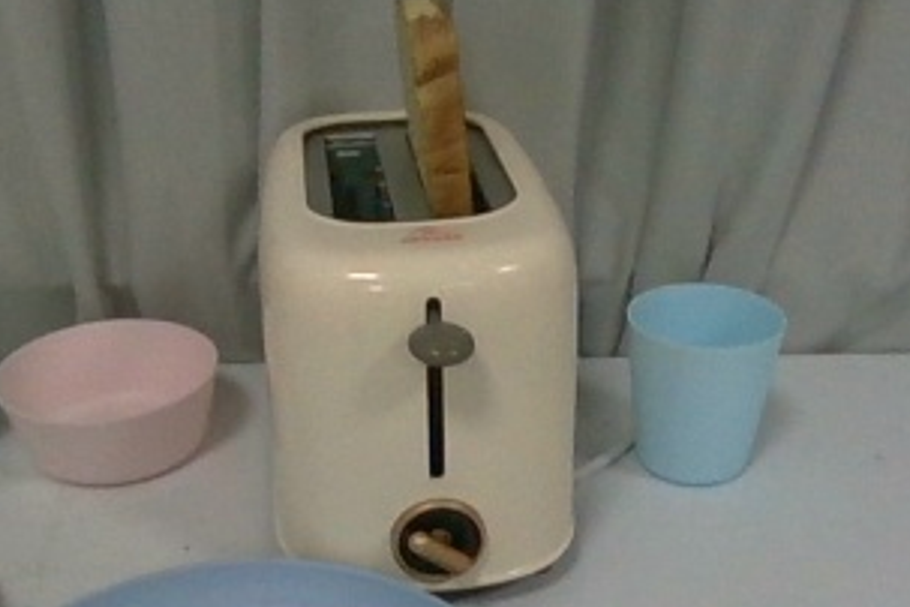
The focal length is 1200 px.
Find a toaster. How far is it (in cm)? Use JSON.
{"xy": [418, 329], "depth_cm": 44.4}
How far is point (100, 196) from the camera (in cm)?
65.4
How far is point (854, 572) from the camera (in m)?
0.539
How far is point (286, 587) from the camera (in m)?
0.499
